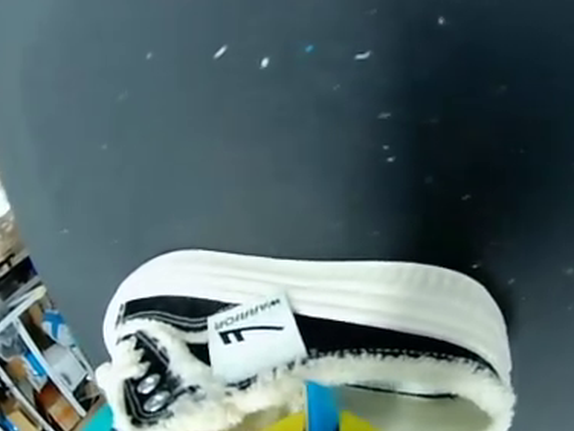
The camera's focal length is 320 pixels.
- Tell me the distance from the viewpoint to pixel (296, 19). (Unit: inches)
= 4.3
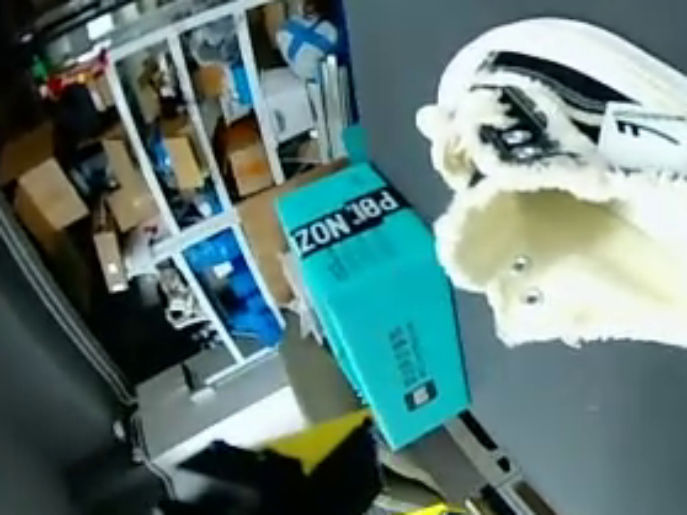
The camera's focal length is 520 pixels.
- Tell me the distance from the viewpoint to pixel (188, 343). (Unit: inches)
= 177.3
